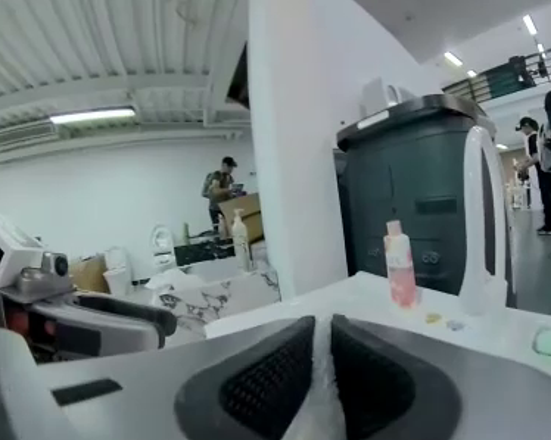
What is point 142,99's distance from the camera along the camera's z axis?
9.365 ft

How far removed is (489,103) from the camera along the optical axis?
315.1 centimetres

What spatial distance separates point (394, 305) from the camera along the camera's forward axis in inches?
18.75

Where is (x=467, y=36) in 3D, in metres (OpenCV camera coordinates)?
(4.155, -4.305, 2.928)

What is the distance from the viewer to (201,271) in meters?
1.201

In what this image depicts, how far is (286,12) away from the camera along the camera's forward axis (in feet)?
2.430

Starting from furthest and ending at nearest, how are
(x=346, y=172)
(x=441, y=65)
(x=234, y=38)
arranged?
1. (x=441, y=65)
2. (x=234, y=38)
3. (x=346, y=172)

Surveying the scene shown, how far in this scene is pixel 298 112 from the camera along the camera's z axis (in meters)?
0.771

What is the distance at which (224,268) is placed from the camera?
1.242 metres

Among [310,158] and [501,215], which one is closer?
[501,215]

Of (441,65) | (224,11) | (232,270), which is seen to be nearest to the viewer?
(232,270)

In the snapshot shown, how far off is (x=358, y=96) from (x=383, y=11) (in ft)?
13.393

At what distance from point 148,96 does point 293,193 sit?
128.73 inches

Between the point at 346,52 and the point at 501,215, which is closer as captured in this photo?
the point at 501,215

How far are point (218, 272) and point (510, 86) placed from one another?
247.67 inches

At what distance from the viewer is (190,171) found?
160.13 inches

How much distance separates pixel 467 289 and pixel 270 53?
0.924m

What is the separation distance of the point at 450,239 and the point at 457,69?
6.186m

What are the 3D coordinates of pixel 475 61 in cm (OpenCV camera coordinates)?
(443.5, -377.3, 312.7)

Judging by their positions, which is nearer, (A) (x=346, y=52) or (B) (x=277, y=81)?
(B) (x=277, y=81)

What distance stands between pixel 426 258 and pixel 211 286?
0.757 m

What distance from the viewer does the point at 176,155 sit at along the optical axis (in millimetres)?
3969

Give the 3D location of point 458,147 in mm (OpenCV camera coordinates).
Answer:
(498, -201, 464)
